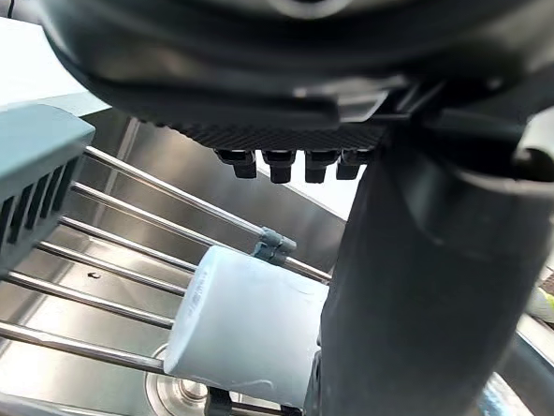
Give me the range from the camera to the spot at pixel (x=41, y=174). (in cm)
13.5 cm, roughly.
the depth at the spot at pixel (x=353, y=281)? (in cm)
It's roughly 6.0 cm from the lens.
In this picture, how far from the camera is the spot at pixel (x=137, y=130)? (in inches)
About 13.2 in from the camera.
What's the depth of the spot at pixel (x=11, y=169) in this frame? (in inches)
Estimated at 4.5 in.
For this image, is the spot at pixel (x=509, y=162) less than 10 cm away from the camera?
Yes
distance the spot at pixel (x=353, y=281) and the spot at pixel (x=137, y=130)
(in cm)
Around 34.4 cm.
